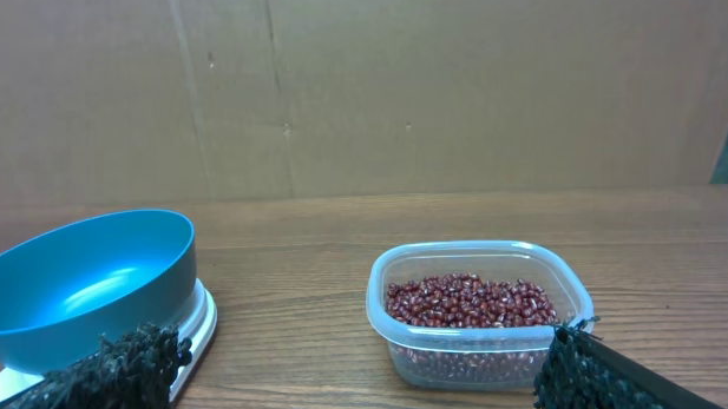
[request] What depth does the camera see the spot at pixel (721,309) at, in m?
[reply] 0.345 m
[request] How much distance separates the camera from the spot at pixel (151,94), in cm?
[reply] 59.1 cm
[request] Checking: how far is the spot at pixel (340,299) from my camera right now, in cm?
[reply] 39.6 cm
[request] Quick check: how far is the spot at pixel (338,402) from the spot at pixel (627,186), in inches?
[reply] 21.9 in
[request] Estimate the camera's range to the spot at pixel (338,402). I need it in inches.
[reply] 11.3 in
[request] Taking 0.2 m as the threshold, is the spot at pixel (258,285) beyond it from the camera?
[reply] yes
